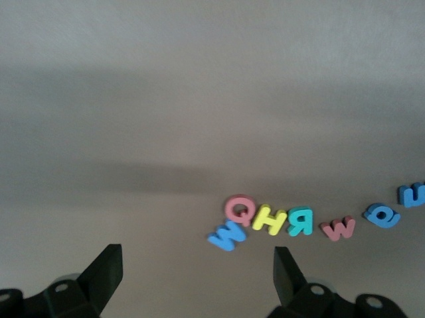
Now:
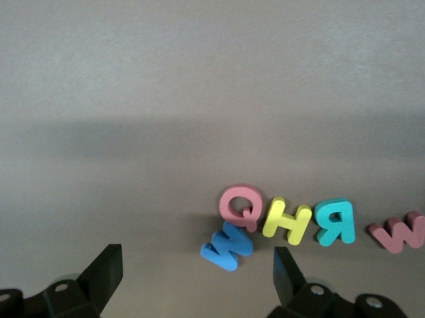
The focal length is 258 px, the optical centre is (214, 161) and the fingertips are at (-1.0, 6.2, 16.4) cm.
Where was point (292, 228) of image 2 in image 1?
[273, 225]
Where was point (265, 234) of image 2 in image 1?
[254, 228]
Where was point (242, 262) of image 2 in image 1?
[237, 245]
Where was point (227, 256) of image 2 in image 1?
[227, 241]
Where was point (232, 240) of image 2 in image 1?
[231, 231]
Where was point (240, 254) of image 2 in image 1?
[236, 240]
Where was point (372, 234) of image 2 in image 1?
[322, 229]
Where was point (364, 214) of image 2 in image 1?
[319, 216]
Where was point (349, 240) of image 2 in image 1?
[308, 233]
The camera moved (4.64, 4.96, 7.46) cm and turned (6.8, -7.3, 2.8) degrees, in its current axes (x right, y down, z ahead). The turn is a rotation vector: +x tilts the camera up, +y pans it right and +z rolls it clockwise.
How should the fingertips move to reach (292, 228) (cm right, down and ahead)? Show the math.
Same point in image 1: (273, 225)
Lens distortion: small
Without the rotation = (273, 225) rotated by (-6.8, 7.3, -2.8) degrees = (316, 258)
Parallax in y = 258 − 228 = 30 px
Pixels from centre = 258 − 161 = 97 px
Depth = (focal length × move down − pixels from centre × move ahead) / parallax = (258 × 4.96 − 97 × 7.46) / 30 = (1279.68 − 723.62) / 30 = 556.06 / 30 = 18.5 cm
Right of the camera = (x − centre x) × depth / focal length = (292 − 214) × 18.5 / 258 = 5.6 cm
Down from the camera = (y − centre y) × depth / focal length = (228 − 161) × 18.5 / 258 = 4.8 cm
From the fingertips = (right, down, depth) − fingertips = (5.6, 4.8, 18.5) − (-1.0, 6.2, 16.4) = (6.6, -1.4, 2.1) cm
Would closing now pinch that exact spot? no
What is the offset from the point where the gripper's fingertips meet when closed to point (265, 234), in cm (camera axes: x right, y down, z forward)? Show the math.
Same point in image 1: (254, 228)
Lens distortion: small
Without the rotation = (254, 228) rotated by (-6.8, 7.3, -2.8) degrees = (295, 261)
Parallax in x = 295 − 265 = 30 px
Pixels from centre = 295 − 214 = 81 px
Depth = (focal length × move right − pixels from centre × move ahead) / parallax = (258 × 4.64 − 81 × 7.46) / 30 = (1197.12 − 604.26) / 30 = 592.86 / 30 = 19.8 cm
Right of the camera = (x − centre x) × depth / focal length = (265 − 214) × 19.8 / 258 = 3.9 cm
Down from the camera = (y − centre y) × depth / focal length = (234 − 161) × 19.8 / 258 = 5.6 cm
From the fingertips = (right, down, depth) − fingertips = (3.9, 5.6, 19.8) − (-1.0, 6.2, 16.4) = (4.9, -0.6, 3.4) cm
Would closing now pinch that exact spot? no
